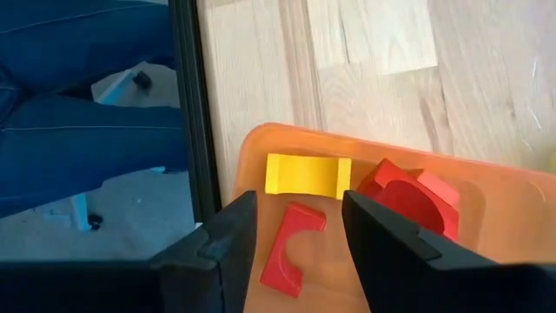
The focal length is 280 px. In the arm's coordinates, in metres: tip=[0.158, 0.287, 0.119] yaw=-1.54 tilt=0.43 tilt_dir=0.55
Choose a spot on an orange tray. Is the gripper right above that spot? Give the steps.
Orange tray: at (506, 208)
Spot straight below the gripper: (320, 182)
Gap right in the image ~ 0.135 m
Gap up in the image ~ -0.019 m
Image right, in the arm's axes = (cos(yaw), sin(yaw)) = (cos(-1.54), sin(-1.54)) = (0.031, -1.000)
Image up, in the arm's axes = (-sin(yaw), cos(yaw)) = (1.000, 0.031)
Move = gap right * image right + gap up * image up = 0.135 * (0.031, -1.000) + (-0.019) * (1.000, 0.031) = (-0.015, -0.136) m
Goal = tip + move = (0.158, 0.287) + (-0.015, -0.136) = (0.143, 0.151) m
Distance to move = sqrt((-0.015)**2 + (-0.136)**2) = 0.137 m
Lined up (within 0.02 m)? 0.137 >= 0.02, so no
